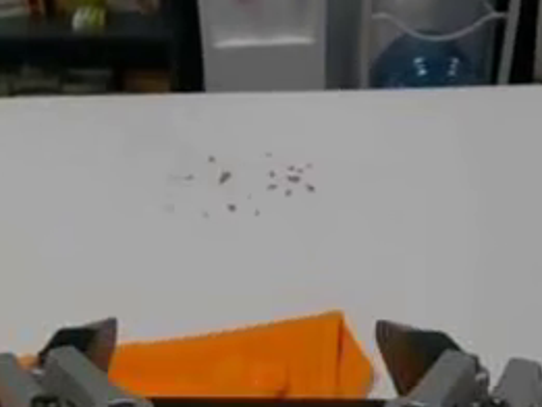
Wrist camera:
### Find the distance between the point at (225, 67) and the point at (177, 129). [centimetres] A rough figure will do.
109

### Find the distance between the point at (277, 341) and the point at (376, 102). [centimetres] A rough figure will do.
31

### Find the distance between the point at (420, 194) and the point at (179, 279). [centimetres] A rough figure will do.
19

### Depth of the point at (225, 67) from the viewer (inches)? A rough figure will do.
66

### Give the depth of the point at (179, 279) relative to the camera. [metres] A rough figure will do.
0.46

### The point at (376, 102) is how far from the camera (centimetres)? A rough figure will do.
64

